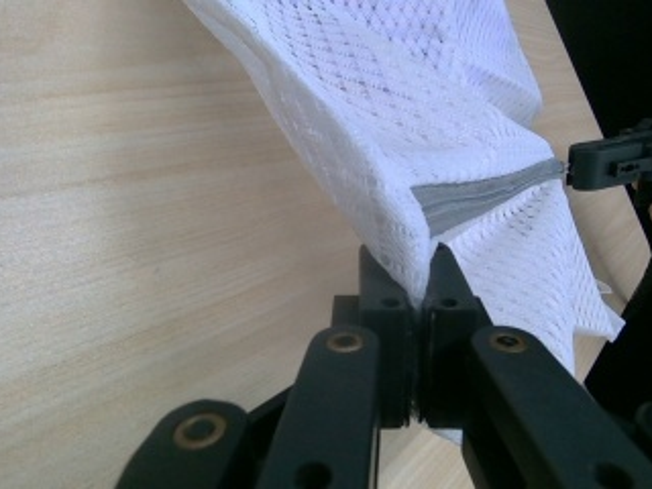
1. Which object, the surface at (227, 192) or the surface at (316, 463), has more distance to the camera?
surface at (227, 192)
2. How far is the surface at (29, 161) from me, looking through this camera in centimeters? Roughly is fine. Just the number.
13
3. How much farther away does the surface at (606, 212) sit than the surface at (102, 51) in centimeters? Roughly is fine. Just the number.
28
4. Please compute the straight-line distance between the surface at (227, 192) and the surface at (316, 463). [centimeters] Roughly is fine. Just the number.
12
